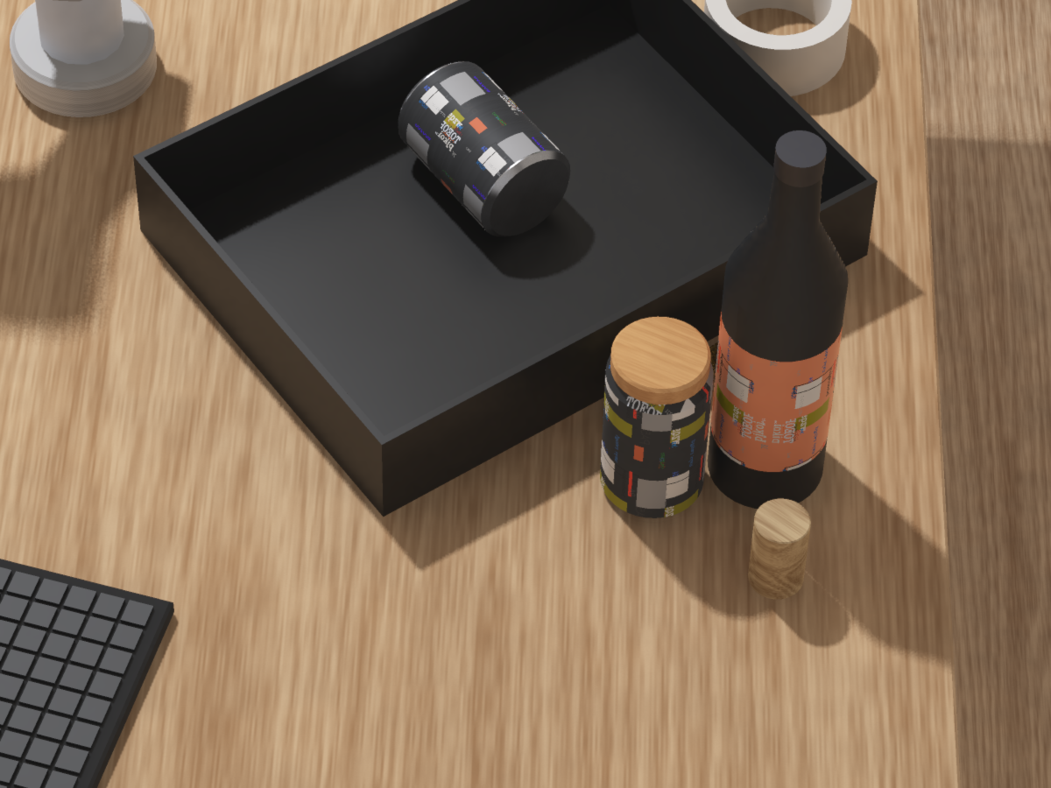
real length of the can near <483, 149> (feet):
0.4
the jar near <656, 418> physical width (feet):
0.2
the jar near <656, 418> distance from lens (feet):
7.3
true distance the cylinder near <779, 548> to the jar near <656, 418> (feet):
0.4
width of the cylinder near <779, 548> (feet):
0.1
